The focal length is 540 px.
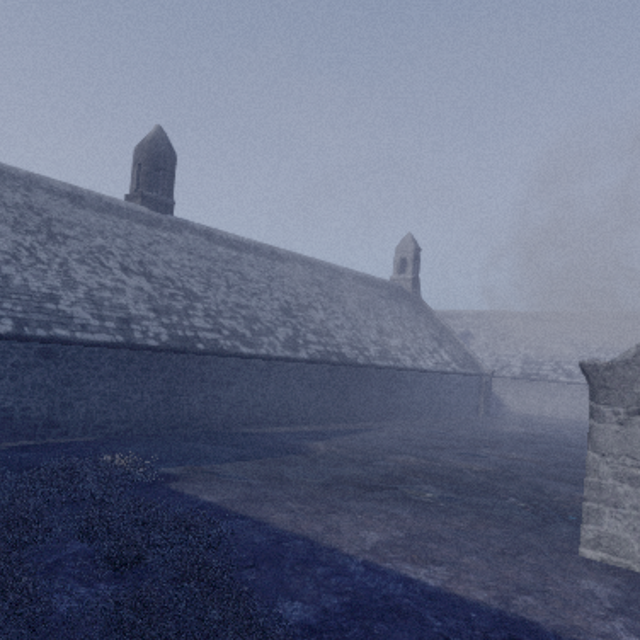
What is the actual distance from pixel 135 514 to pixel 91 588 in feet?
7.07

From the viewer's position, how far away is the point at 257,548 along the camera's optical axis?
8.07 m

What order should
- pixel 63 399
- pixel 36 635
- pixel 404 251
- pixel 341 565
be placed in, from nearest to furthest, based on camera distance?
pixel 36 635 → pixel 341 565 → pixel 63 399 → pixel 404 251

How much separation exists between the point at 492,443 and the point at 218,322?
1273 centimetres

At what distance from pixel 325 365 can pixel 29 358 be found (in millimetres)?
13260

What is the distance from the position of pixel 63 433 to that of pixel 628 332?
44924mm

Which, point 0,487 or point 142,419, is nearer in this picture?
point 0,487

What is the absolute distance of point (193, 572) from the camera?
6.13 m

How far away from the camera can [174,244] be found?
2404 centimetres

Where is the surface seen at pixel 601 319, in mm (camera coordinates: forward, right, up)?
(48804, 23937, -53)

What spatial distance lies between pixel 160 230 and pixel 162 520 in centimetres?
1858

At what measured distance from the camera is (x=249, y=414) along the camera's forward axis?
20.9 m

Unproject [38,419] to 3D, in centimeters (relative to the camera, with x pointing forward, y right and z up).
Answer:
(1446, -785, -278)

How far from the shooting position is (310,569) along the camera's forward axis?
7.51m

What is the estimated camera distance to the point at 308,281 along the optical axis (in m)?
30.8

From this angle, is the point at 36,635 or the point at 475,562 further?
the point at 475,562

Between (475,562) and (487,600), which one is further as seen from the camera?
(475,562)

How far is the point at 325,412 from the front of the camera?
24718mm

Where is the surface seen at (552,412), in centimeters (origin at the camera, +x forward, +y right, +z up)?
(4441, 1818, -745)

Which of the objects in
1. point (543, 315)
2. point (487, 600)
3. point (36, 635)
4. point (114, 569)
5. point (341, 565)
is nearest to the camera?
point (36, 635)

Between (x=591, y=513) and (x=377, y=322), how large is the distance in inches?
912

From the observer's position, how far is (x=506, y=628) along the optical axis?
21.1 feet

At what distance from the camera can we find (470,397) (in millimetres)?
37067
